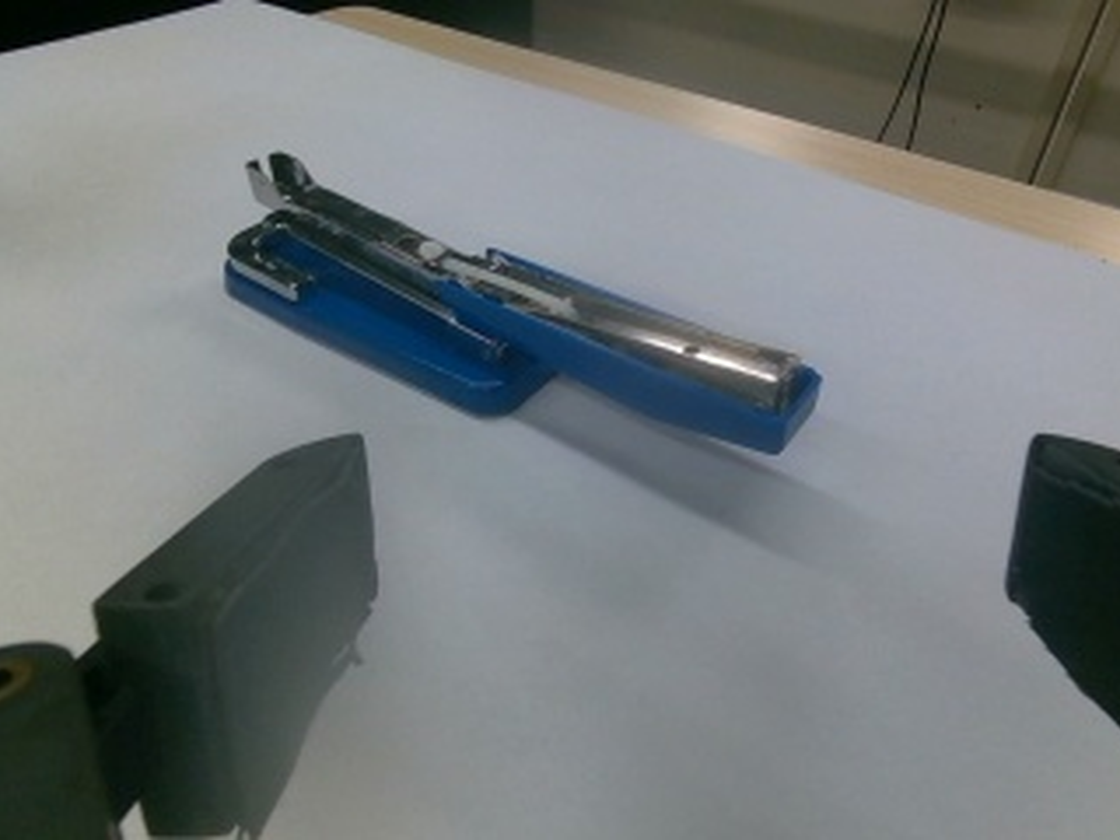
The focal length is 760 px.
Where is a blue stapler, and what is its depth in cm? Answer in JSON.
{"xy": [470, 323], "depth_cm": 22.8}
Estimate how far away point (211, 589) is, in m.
0.063
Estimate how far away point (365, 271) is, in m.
0.246
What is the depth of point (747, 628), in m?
0.177
